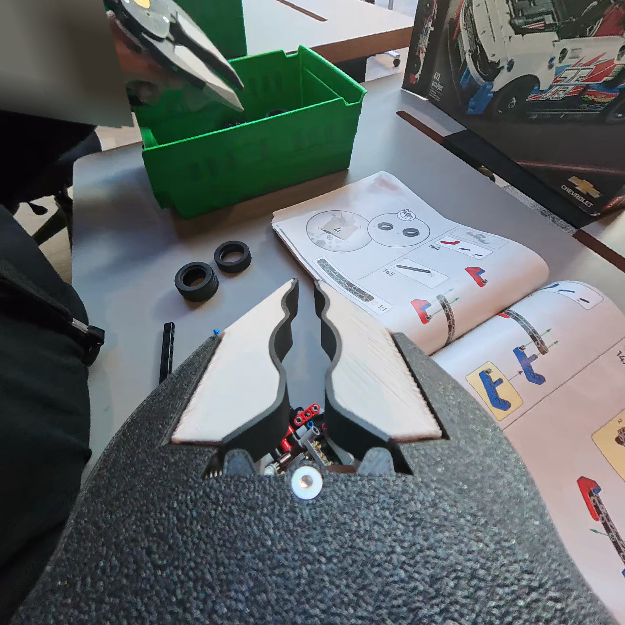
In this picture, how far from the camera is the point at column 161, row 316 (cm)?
29.8

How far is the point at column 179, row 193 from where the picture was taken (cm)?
34.2

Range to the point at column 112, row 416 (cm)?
24.4

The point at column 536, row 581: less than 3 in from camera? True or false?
True

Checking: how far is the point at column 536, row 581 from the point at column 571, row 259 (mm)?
395

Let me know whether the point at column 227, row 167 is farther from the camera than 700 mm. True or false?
False

